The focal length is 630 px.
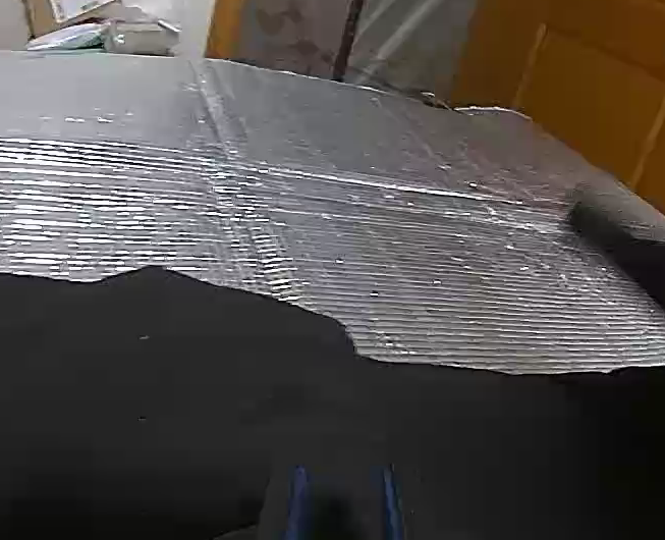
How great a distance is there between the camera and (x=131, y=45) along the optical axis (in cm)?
114.4

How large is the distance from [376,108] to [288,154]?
21.6 centimetres

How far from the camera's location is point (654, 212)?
619 millimetres

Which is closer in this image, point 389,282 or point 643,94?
point 389,282

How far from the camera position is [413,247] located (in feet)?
1.236

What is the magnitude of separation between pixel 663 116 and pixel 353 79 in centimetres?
101.3

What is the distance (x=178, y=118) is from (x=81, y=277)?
24.2cm

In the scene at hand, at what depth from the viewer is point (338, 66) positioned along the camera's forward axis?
1.840 meters

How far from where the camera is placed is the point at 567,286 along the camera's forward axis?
1.276ft

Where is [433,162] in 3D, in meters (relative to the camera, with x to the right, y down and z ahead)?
(0.088, -0.095, 0.539)

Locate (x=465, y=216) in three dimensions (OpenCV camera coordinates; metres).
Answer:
(0.097, -0.039, 0.447)

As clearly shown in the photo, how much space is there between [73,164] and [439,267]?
23.6 cm

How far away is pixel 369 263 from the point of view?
34.6 centimetres

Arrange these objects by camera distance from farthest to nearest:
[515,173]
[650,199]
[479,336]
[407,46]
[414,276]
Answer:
[407,46], [650,199], [515,173], [414,276], [479,336]

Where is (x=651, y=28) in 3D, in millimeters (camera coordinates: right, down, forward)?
(666, -524, 1131)

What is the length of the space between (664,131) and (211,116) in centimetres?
98.4

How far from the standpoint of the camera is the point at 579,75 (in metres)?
1.359

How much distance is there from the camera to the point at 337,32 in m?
1.777

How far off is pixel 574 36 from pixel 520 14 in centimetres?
27.6

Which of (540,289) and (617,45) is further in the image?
(617,45)

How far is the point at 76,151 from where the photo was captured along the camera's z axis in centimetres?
38.6

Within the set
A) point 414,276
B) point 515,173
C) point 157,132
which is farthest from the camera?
point 515,173

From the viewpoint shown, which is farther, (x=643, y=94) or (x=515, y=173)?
(x=643, y=94)
